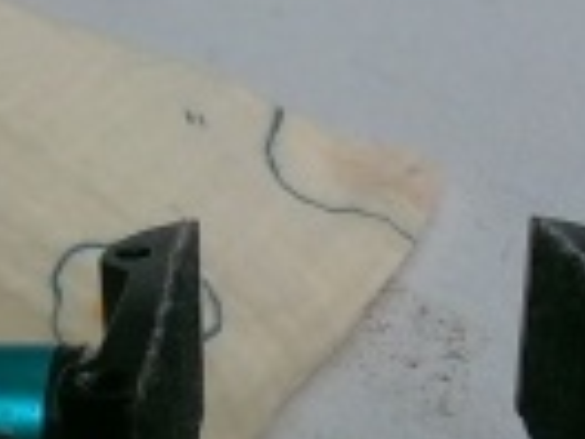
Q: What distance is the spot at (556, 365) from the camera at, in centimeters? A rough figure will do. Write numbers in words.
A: ten centimetres
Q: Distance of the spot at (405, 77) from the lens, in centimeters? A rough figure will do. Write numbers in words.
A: twenty-two centimetres
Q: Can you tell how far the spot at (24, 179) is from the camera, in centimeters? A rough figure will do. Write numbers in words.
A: eighteen centimetres
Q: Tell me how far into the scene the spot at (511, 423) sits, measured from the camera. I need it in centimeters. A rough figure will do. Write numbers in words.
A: sixteen centimetres
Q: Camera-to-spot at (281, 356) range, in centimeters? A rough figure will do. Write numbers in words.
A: seventeen centimetres
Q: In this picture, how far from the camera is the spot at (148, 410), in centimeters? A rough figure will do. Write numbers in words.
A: seven centimetres
